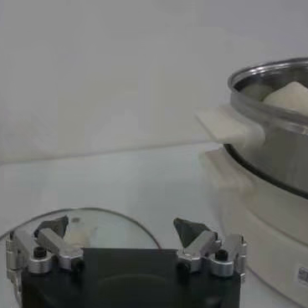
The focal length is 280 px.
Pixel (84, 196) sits 51 cm from the camera.
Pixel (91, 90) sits 59 cm from the camera.
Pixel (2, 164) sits 64 cm from the camera.
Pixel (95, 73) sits 58 cm from the camera.
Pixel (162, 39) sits 57 cm from the camera.
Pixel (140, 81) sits 60 cm from the camera.
